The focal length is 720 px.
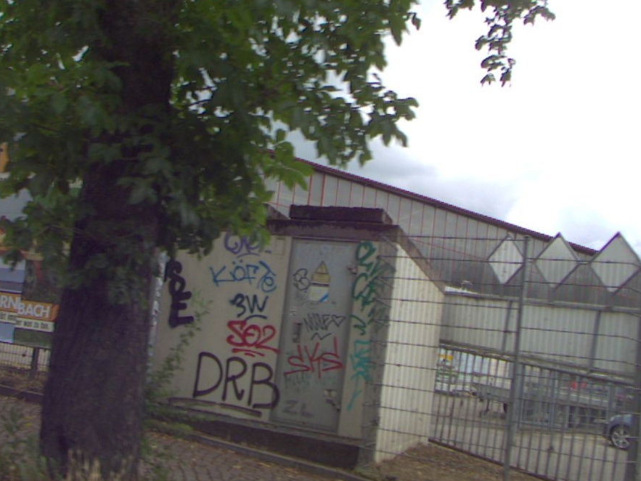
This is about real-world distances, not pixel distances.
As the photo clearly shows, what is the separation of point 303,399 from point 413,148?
447 centimetres

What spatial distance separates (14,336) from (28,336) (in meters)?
0.21

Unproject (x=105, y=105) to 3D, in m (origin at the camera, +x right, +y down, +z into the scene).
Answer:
(-1.16, -0.70, 3.82)

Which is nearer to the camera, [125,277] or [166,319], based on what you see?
[125,277]

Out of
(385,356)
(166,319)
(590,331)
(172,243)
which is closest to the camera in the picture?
(172,243)

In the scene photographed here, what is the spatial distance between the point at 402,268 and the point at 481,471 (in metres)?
2.57

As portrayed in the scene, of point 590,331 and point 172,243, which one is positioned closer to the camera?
point 172,243

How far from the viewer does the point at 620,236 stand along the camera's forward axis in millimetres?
9599

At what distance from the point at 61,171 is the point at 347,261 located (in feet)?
15.4

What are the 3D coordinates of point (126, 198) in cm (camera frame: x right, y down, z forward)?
(-107, -23, 387)

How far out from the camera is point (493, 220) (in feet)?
135

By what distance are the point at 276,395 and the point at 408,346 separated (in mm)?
1874

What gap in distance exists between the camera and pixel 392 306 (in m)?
7.75

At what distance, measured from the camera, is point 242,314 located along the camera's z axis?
8351 mm

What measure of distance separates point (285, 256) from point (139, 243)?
4.42 meters

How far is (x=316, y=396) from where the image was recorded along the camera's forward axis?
7.92 metres

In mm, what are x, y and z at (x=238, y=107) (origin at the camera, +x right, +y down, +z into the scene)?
(-411, -621, 3542)

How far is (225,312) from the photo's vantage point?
8.38m

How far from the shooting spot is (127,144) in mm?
3741

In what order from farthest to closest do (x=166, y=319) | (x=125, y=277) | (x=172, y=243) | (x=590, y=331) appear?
(x=590, y=331), (x=166, y=319), (x=172, y=243), (x=125, y=277)

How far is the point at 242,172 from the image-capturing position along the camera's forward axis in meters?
4.21

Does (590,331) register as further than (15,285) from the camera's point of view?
Yes

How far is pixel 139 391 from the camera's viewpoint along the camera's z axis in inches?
156
